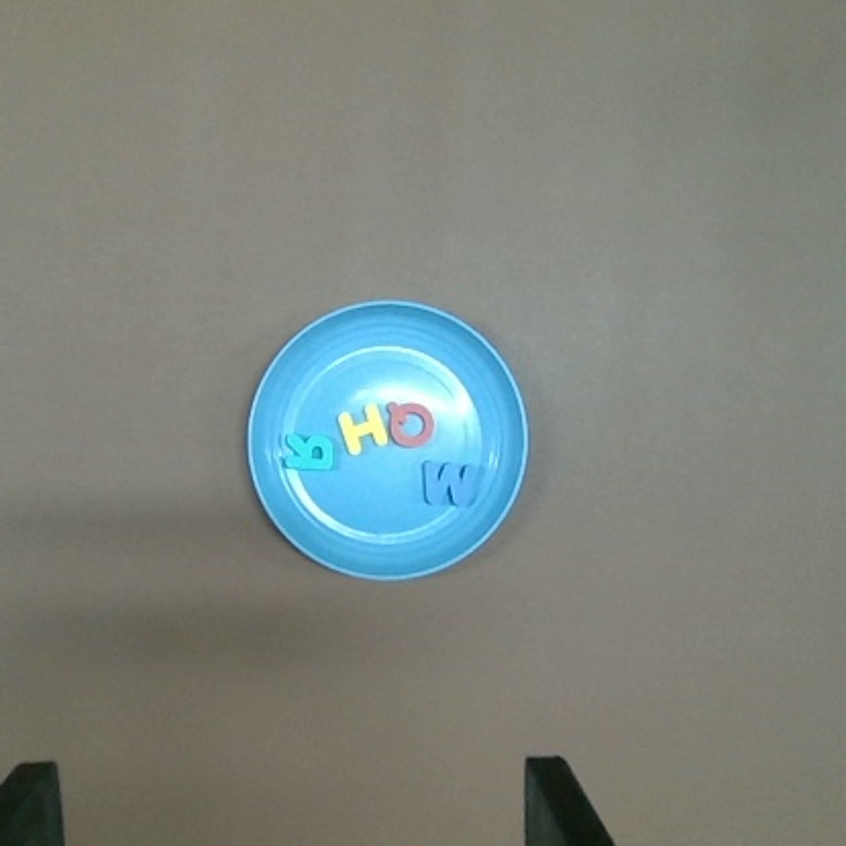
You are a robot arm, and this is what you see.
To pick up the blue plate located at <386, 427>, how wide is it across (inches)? roughly 7.7 in
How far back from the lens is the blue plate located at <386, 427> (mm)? roughly 573 mm
